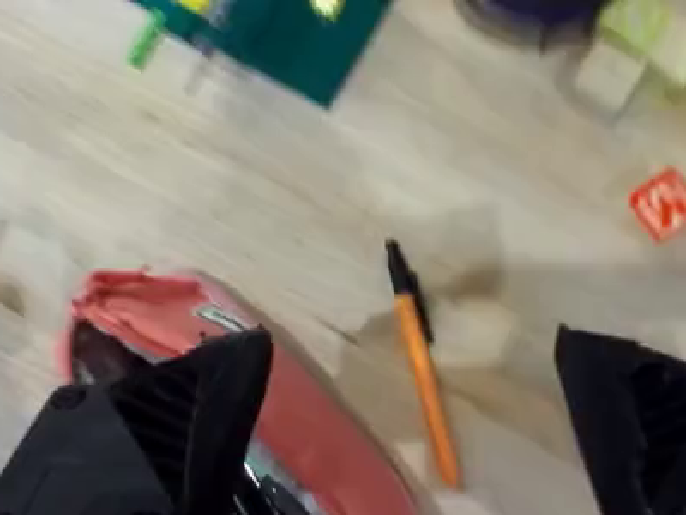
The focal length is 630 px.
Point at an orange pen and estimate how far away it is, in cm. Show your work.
Pixel: (422, 371)
Edges: (395, 241), (448, 486)
Apparent size = √((448 - 395)² + (486 - 241)²) = 251 px
Real size ≈ 14.2 cm
Distance = focal length × real size / apparent size = 630 × 14.2 / 251 = 35.6 cm
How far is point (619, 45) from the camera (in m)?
0.336
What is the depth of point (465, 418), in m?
0.359
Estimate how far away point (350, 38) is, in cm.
37.1
